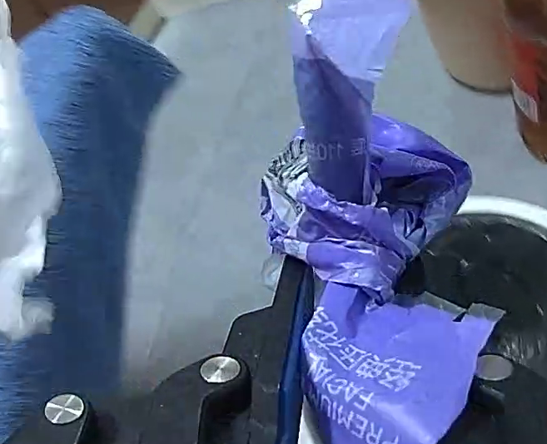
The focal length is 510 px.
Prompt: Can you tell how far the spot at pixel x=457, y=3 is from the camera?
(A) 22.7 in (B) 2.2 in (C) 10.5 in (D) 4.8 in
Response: A

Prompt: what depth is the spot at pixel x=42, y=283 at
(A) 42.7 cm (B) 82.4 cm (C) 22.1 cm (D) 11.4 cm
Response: C

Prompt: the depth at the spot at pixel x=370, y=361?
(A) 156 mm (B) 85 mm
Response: B

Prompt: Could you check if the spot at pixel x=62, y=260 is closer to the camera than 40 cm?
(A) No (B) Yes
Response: B

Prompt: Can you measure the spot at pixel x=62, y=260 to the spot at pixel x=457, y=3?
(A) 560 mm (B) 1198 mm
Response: A

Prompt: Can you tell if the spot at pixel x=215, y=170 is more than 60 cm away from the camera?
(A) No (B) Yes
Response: B

